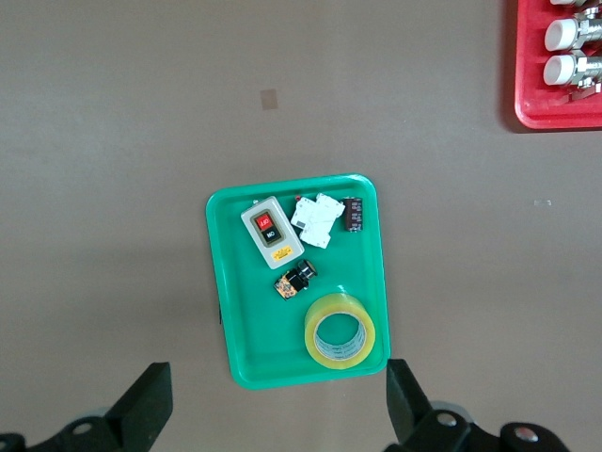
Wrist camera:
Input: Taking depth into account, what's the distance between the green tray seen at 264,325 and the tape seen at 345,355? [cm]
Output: 14 centimetres.
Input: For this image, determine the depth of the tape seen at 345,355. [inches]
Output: 23 inches.
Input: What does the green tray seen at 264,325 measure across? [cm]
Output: 26 centimetres.
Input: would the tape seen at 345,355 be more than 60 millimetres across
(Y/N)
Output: Y.
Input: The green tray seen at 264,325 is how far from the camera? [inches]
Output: 24 inches.
